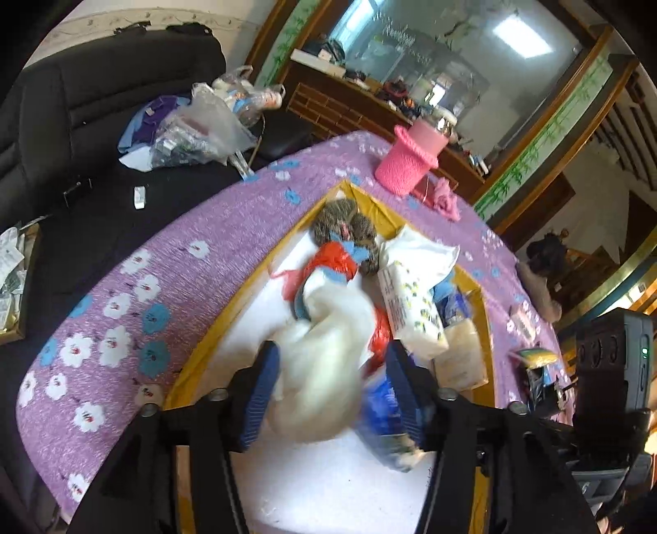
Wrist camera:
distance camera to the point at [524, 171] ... 1051 millimeters.
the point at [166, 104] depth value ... 598 millimeters.
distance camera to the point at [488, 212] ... 1297 millimeters.
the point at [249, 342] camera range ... 158 millimeters.
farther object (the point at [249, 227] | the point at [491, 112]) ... The point at [491, 112].
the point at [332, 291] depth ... 172 millimeters.
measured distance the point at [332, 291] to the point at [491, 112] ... 1448 millimeters.
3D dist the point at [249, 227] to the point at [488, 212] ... 1522 millimeters.
